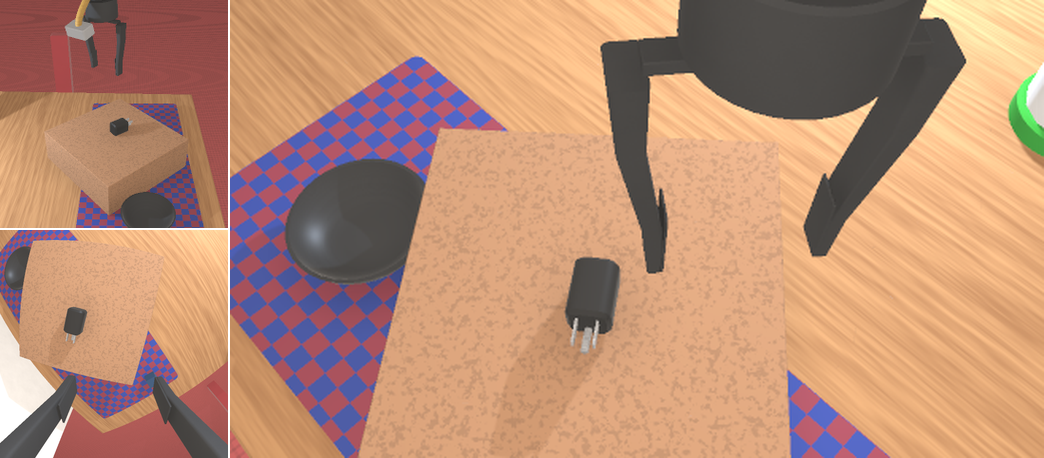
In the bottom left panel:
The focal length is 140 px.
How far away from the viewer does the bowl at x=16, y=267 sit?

27.9 cm

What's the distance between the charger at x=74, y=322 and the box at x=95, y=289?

6.4 cm

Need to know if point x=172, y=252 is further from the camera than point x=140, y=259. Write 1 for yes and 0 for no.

1

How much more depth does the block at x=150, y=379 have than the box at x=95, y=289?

10.9 cm

